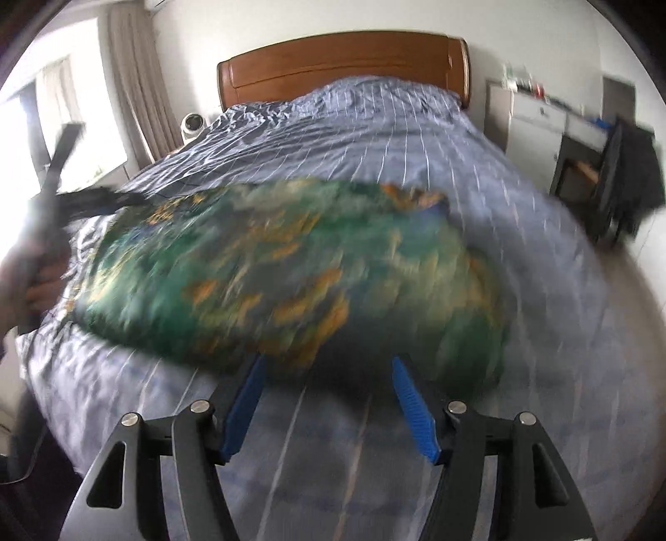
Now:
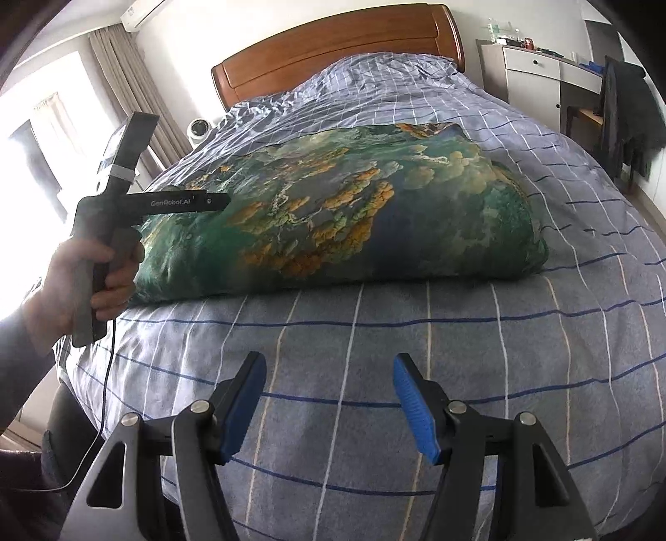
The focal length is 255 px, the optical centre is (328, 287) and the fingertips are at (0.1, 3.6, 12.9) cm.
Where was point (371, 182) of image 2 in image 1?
[327, 295]
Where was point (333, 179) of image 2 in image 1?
[291, 275]
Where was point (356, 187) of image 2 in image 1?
[312, 298]
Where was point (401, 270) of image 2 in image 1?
[350, 377]
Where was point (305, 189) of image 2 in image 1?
[260, 281]
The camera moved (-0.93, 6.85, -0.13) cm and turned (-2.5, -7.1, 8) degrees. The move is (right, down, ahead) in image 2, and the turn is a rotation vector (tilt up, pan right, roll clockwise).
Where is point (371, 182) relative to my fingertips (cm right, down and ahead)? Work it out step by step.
In image 1: (327, 295)
Lens distortion: small
With the camera's turn undone = (327, 295) rotated by (2.5, 7.1, -8) degrees = (359, 282)
Parallax in y = 282 − 182 = 100 px
Pixels from centre = 282 − 287 = -5 px
Depth = (focal length × move down − pixels from centre × move ahead) ÷ parallax = (255 × 6.85 − (-5) × (-0.13)) ÷ 100 = (1746.75 − 0.65) ÷ 100 = 1746.1 ÷ 100 = 17.5 cm
Right of the camera ≈ 3.1 cm
Down from the camera ≈ -7.7 cm
Offset = (right, down, depth) − fingertips = (3.1, -7.7, 17.5) − (0.1, 3.6, 12.9) = (3.0, -11.3, 4.6) cm
Between the fingers? no
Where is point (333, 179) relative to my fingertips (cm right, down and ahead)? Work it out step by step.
In image 1: (291, 275)
Lens distortion: too large to triangulate
Depth ≈ 18.3 cm
Right of the camera ≈ 0.4 cm
Down from the camera ≈ -8.3 cm
Offset = (right, down, depth) − fingertips = (0.4, -8.3, 18.3) − (0.1, 3.6, 12.9) = (0.3, -11.9, 5.4) cm
Between the fingers? no
